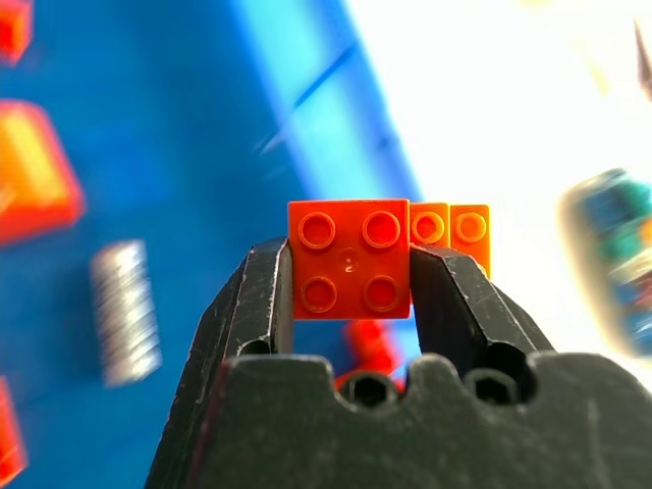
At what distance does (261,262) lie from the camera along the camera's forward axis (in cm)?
8.6

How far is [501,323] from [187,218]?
0.458ft

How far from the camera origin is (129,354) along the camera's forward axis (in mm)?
150

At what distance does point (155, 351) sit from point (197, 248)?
0.044m

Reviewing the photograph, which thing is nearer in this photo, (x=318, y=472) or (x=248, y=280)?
(x=318, y=472)

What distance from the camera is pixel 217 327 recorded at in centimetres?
6.9

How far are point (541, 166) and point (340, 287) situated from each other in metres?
0.274

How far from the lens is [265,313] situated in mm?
68

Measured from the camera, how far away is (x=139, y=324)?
0.503 feet

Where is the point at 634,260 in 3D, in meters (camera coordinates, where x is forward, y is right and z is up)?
(0.258, 0.203, -0.011)

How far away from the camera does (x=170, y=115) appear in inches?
7.10

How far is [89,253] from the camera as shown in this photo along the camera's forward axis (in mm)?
154

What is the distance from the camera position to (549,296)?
0.946 feet

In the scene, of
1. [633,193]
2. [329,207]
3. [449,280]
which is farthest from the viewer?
[633,193]

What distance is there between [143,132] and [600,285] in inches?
12.10

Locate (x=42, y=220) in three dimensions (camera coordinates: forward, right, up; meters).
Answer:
(0.144, -0.101, 0.008)

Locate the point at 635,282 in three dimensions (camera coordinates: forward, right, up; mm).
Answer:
(263, 208, -26)

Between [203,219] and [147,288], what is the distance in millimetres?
38

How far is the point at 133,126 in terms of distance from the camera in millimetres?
171

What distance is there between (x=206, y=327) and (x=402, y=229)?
57 millimetres

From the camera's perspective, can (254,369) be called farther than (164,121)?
No

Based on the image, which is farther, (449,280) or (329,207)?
(329,207)

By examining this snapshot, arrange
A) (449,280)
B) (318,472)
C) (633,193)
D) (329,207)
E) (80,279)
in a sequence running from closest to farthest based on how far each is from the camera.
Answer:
(318,472), (449,280), (329,207), (80,279), (633,193)
